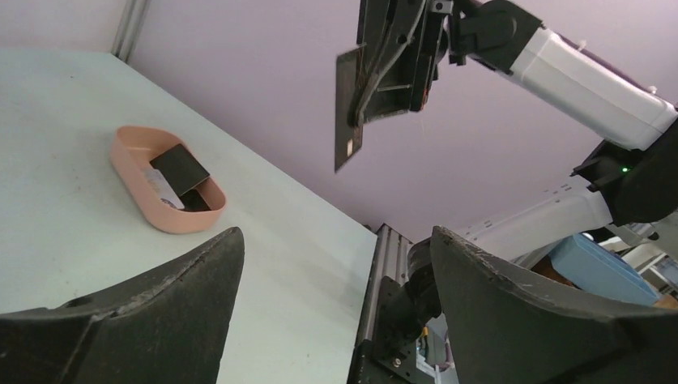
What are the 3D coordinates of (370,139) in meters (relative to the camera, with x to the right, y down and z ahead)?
(0.070, -0.115, 0.771)

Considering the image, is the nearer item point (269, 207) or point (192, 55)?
point (269, 207)

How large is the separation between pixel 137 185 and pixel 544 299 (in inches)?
18.49

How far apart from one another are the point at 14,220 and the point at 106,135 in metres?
0.217

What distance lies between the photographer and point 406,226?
2.726ft

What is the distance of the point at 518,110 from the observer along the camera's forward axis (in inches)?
27.39

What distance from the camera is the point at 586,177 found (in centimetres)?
44.2

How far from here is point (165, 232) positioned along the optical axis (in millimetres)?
437

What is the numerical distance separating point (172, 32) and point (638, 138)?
2.783 ft

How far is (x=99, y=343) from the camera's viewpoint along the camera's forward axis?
6.0 centimetres

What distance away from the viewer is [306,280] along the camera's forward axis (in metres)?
0.515

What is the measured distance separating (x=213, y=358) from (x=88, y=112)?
23.06 inches

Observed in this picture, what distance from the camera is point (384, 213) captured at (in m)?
0.828

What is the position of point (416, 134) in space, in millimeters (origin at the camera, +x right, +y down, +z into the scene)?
(168, -125, 749)

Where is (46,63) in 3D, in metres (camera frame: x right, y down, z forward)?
(-0.492, -0.216, 0.583)

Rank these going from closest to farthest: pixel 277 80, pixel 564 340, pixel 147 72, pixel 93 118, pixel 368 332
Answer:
pixel 564 340
pixel 368 332
pixel 93 118
pixel 277 80
pixel 147 72

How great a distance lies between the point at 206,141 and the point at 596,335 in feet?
2.318

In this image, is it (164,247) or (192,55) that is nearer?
(164,247)

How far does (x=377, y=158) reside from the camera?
78.4cm

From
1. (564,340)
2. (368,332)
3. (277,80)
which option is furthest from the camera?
(277,80)

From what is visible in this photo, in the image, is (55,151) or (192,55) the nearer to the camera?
(55,151)

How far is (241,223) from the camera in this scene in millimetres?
539

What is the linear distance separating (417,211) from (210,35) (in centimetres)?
60.5
